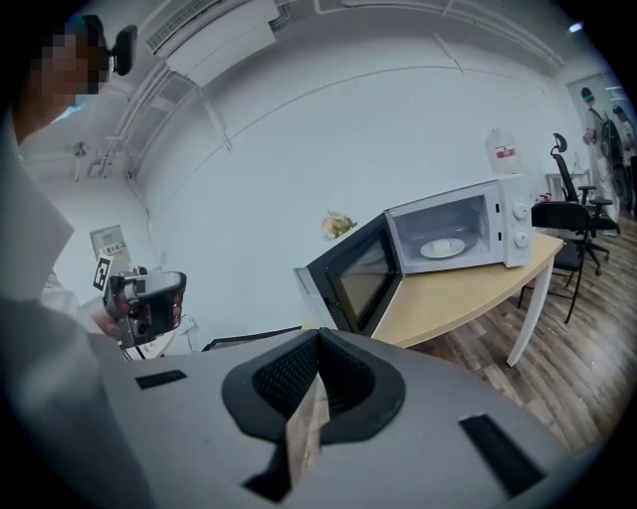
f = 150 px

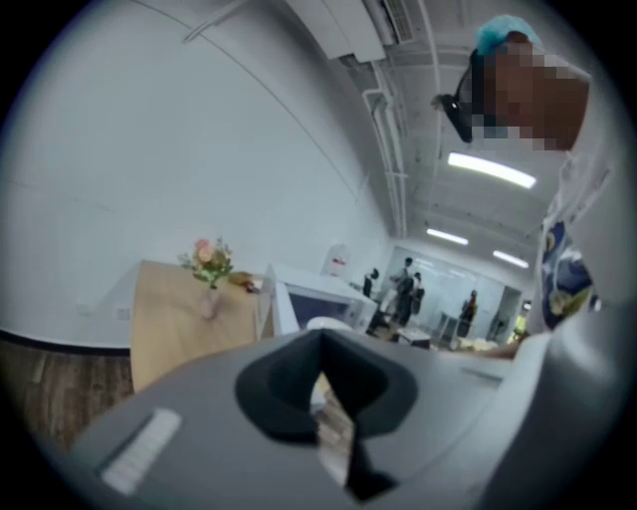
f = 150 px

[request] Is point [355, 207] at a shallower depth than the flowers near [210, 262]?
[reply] no
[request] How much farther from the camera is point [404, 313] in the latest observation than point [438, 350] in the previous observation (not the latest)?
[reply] 2743 millimeters
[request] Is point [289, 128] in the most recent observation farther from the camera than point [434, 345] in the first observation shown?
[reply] yes
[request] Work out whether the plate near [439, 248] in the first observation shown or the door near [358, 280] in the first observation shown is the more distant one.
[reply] the plate
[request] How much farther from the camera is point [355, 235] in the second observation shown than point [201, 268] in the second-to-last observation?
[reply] 1108 millimeters
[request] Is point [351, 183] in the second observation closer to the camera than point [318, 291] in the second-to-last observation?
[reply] no
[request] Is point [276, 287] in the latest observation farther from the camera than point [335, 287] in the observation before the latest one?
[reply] yes
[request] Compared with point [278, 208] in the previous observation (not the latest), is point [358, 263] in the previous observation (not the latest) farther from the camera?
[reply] no
